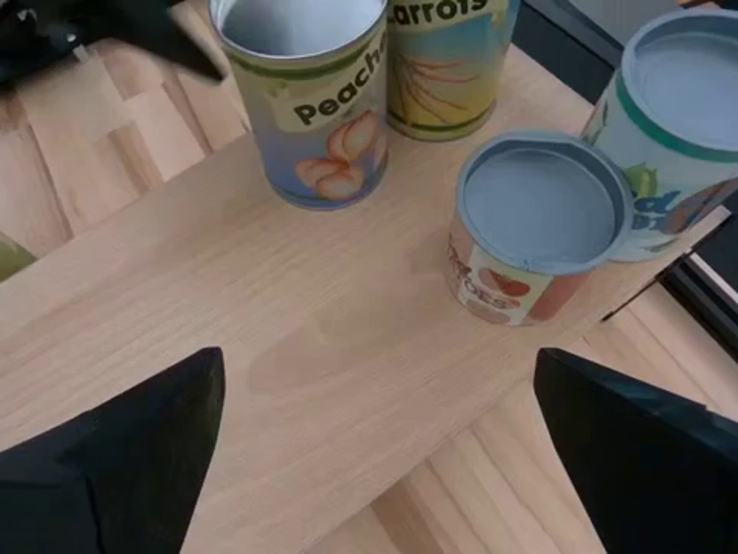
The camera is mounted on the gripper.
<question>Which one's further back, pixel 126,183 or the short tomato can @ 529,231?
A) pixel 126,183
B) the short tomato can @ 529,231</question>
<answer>A</answer>
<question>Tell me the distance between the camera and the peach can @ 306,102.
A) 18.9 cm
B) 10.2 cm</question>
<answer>A</answer>
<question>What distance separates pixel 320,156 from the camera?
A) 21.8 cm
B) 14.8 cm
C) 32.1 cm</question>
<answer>A</answer>
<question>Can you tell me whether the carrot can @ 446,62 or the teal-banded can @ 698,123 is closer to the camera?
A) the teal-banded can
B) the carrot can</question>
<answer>A</answer>
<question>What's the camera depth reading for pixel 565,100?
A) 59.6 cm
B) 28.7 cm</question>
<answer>B</answer>
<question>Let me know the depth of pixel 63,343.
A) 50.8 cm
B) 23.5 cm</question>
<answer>B</answer>
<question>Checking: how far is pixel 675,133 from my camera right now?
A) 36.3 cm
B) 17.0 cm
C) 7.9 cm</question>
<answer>B</answer>
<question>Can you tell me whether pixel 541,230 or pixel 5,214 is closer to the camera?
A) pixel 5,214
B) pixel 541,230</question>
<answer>B</answer>
